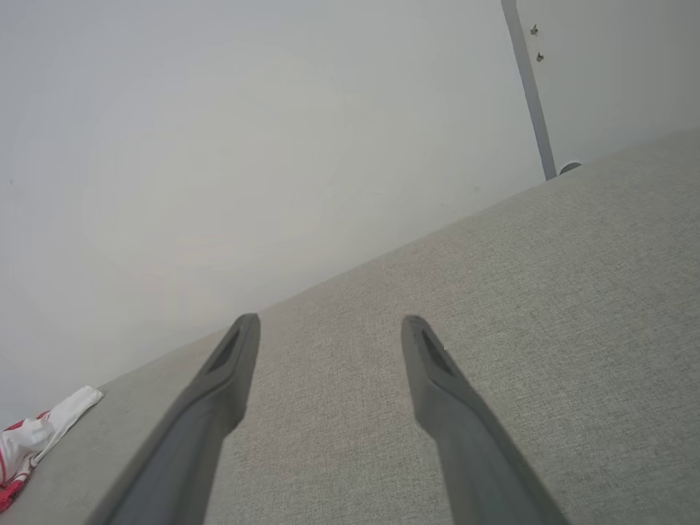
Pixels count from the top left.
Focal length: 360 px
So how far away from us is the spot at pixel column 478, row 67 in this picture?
0.497 m
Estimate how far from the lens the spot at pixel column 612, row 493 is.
0.161 m
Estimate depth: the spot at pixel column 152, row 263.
0.623 m
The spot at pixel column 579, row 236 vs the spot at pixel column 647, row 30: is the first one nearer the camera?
yes
